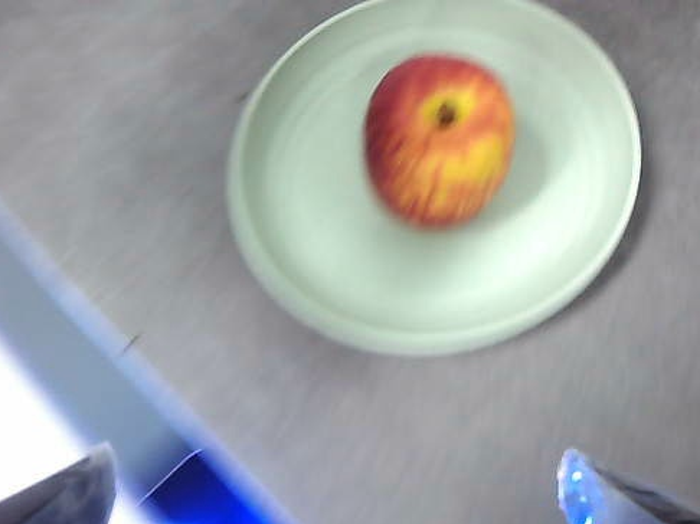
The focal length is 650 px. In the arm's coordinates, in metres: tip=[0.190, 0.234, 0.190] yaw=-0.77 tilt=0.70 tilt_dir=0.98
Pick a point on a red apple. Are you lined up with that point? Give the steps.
Red apple: pixel (438, 138)
Where the gripper would land, going straight down: (395, 518)
Error right in the picture ≈ 0.026 m
Error up in the picture ≈ 0.150 m
Picture right, in the arm's axes = (cos(yaw), sin(yaw)) = (cos(-0.77), sin(-0.77)) = (0.718, -0.696)
Picture up, in the arm's axes = (-sin(yaw), cos(yaw)) = (0.696, 0.718)
Move = error right × picture right + error up × picture up = 0.026 × (0.718, -0.696) + 0.150 × (0.696, 0.718) = (0.123, 0.090) m
New position = tip + move = (0.190, 0.234) + (0.123, 0.090) = (0.313, 0.324) m
Distance to move = √(0.123² + 0.090²) = 0.152 m
Lined up (within 0.02 m)? 0.152 ≥ 0.02, so no
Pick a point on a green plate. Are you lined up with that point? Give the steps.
Green plate: pixel (301, 246)
Where the gripper would land, going straight down: (395, 518)
Error right in the picture ≈ -0.047 m
Error up in the picture ≈ 0.141 m
Picture right, in the arm's axes = (cos(yaw), sin(yaw)) = (cos(-0.77), sin(-0.77)) = (0.718, -0.696)
Picture up, in the arm's axes = (-sin(yaw), cos(yaw)) = (0.696, 0.718)
Move = error right × picture right + error up × picture up = -0.047 × (0.718, -0.696) + 0.141 × (0.696, 0.718) = (0.064, 0.134) m
New position = tip + move = (0.190, 0.234) + (0.064, 0.134) = (0.254, 0.368) m
Distance to move = √(0.064² + 0.134²) = 0.148 m
Lined up (within 0.02 m)? 0.148 ≥ 0.02, so no
